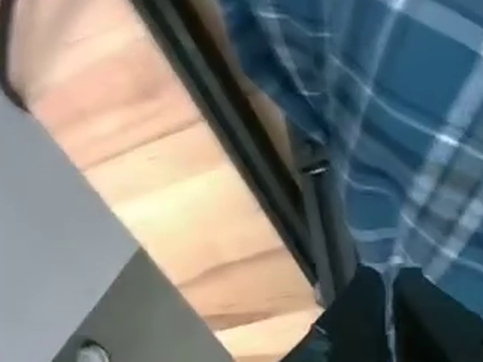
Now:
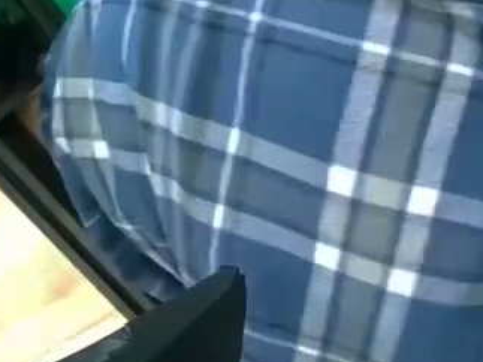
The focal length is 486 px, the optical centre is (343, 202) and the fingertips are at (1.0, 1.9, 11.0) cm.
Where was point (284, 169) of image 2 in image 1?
out of view
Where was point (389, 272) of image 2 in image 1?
out of view
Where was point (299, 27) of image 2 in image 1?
out of view
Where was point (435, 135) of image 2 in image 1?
out of view
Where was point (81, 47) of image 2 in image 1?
out of view
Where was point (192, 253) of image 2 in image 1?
[356, 36]
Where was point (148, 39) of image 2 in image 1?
out of view
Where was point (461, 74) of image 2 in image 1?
out of view
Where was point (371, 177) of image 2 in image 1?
out of view
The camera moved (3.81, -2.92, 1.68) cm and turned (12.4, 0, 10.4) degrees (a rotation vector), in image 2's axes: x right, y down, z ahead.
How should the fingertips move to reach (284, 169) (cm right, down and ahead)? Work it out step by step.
Match in image 1: out of view, so can't triangulate
Depth ≈ 11.6 cm
Right of the camera = (x - centre x) × depth / focal length = (284 - 343) × 11.6 / 486 = -1.4 cm
Down from the camera = (y - centre y) × depth / focal length = (169 - 202) × 11.6 / 486 = -0.8 cm
From the fingertips = (right, down, depth) - fingertips = (-1.4, -0.8, 11.6) - (1.0, 1.9, 11.0) = (-2.4, -2.7, 0.6) cm
Between the fingers? no
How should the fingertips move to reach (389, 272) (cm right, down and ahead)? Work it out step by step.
Match in image 1: out of view, so can't triangulate
Depth ≈ 11.3 cm
Right of the camera = (x - centre x) × depth / focal length = (389 - 343) × 11.3 / 486 = 1.1 cm
Down from the camera = (y - centre y) × depth / focal length = (272 - 202) × 11.3 / 486 = 1.6 cm
From the fingertips = (right, down, depth) - fingertips = (1.1, 1.6, 11.3) - (1.0, 1.9, 11.0) = (0.1, -0.3, 0.3) cm
Between the fingers? yes
